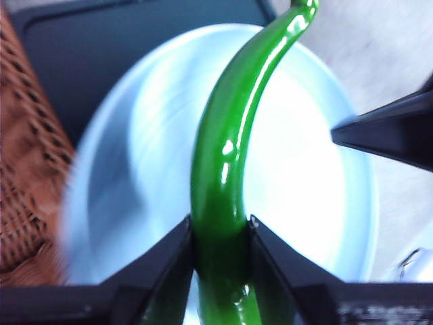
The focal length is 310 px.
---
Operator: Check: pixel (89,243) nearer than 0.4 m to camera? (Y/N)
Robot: Y
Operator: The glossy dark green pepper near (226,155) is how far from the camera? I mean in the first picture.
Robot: The photo places the glossy dark green pepper near (226,155) at a depth of 0.116 m.
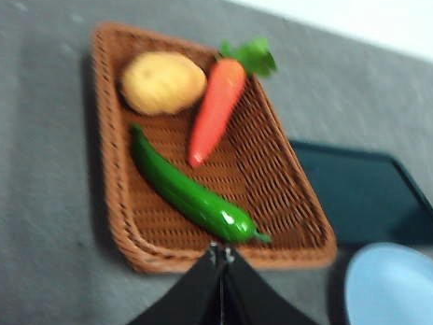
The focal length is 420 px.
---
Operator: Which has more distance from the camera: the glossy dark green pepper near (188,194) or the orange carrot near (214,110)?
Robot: Measured from the camera, the farther of the orange carrot near (214,110) and the glossy dark green pepper near (188,194) is the orange carrot.
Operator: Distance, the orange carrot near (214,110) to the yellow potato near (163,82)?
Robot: The vector from the orange carrot near (214,110) to the yellow potato near (163,82) has a length of 0.060 m.
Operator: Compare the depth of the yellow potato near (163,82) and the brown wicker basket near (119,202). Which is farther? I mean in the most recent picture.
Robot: Between the yellow potato near (163,82) and the brown wicker basket near (119,202), the object deeper in the scene is the yellow potato.
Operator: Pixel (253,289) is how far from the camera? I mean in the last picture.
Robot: Pixel (253,289) has a depth from the camera of 0.098 m.
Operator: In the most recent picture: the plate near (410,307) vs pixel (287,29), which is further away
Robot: Seen from the camera, of the plate near (410,307) and pixel (287,29) the further one is pixel (287,29).
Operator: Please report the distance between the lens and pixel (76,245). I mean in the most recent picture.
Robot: The distance from the camera to pixel (76,245) is 0.330 m.
